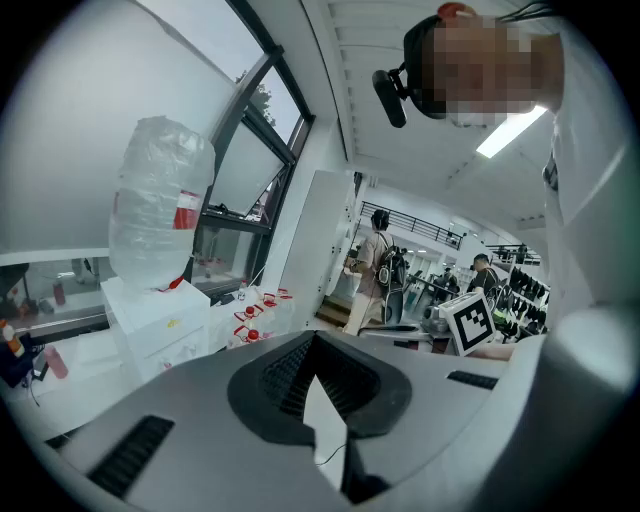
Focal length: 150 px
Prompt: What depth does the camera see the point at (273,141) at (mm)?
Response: 1128 mm

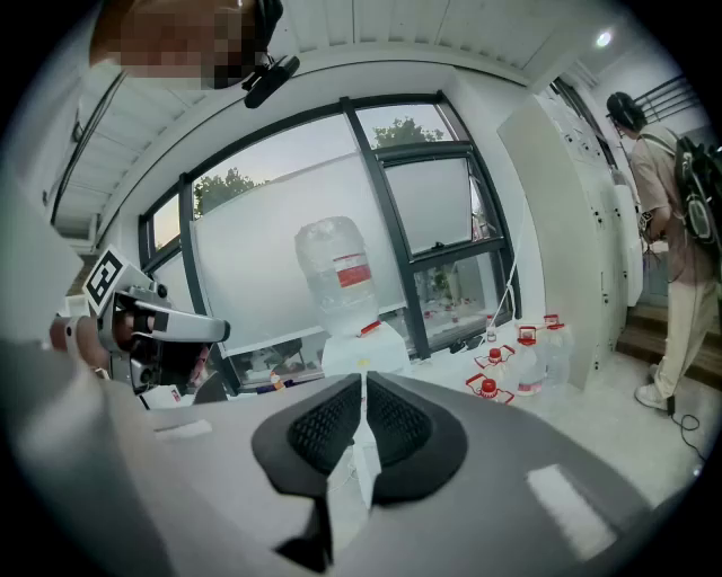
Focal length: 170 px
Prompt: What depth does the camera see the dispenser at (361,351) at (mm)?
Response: 550 mm

